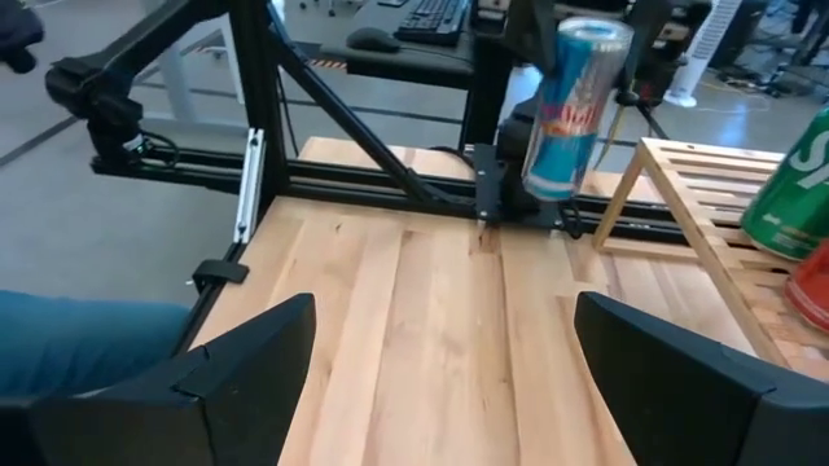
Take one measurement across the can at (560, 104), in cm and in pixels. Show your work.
Actual span: about 5.0 cm
Opposite edges: (538, 97), (600, 117)
Apparent span = sqrt((600 - 538)^2 + (117 - 97)^2) = 65 px
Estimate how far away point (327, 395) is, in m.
0.400
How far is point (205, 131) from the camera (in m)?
2.274
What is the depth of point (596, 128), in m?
0.337
